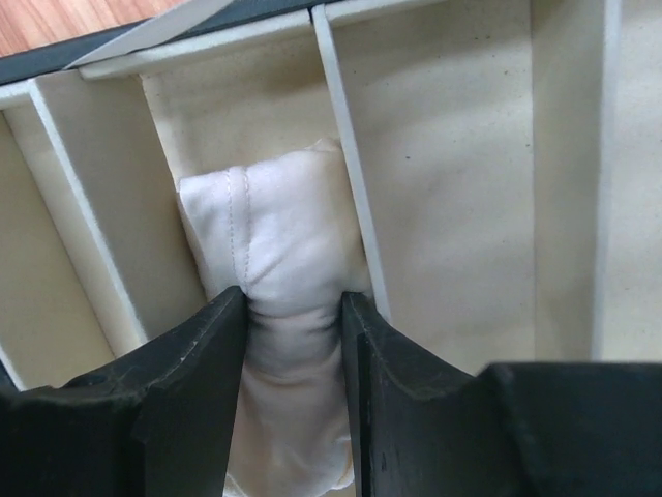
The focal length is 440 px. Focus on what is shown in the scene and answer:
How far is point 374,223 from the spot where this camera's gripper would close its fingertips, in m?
0.039

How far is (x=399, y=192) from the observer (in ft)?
0.496

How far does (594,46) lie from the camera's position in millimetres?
96

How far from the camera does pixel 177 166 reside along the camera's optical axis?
152 mm

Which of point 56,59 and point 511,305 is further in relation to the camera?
point 511,305

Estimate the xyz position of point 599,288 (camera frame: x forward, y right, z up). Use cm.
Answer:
(11.5, 6.8, -1.0)

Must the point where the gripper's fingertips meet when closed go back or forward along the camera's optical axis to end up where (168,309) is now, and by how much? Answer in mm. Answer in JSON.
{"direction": "back", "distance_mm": 24}

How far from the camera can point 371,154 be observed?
14.6cm

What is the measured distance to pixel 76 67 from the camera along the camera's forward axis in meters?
0.098

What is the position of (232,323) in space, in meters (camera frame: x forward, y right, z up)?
(0.118, -0.027, -0.020)

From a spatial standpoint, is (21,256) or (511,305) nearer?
(21,256)

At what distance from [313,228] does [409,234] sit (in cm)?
4.9

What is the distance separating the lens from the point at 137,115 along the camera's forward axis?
121 millimetres

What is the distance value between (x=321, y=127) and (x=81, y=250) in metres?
0.104

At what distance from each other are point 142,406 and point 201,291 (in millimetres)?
85

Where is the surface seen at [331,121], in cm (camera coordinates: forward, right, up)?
(14.4, 0.0, 4.1)

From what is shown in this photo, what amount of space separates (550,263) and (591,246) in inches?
1.24

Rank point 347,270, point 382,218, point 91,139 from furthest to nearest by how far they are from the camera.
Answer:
point 382,218 → point 347,270 → point 91,139

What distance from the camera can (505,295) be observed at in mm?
165

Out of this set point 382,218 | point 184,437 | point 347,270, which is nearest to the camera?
point 184,437

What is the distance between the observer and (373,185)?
15.0 centimetres

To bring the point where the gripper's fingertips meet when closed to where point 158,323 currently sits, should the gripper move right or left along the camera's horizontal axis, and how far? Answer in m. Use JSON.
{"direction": "left", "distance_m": 0.034}

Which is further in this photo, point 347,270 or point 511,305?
point 511,305

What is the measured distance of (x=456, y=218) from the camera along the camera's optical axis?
15.4 centimetres

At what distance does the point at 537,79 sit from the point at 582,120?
31 millimetres

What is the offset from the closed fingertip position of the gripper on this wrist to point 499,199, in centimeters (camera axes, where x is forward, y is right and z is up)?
(0.2, 6.9, 3.4)

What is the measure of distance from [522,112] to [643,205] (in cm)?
5.3
